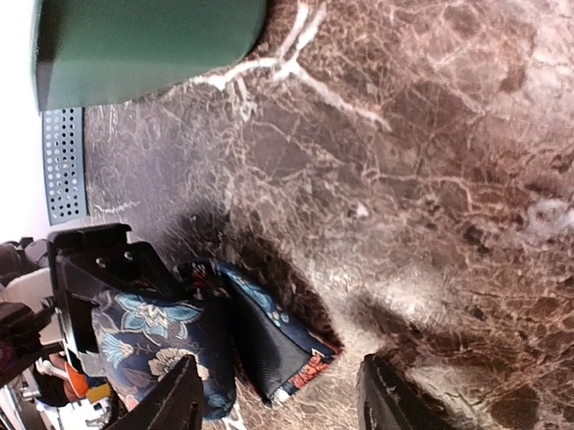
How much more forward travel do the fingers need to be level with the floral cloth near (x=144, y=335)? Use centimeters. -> 2.0 centimeters.
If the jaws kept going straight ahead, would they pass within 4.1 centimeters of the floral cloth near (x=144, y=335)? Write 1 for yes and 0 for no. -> 0
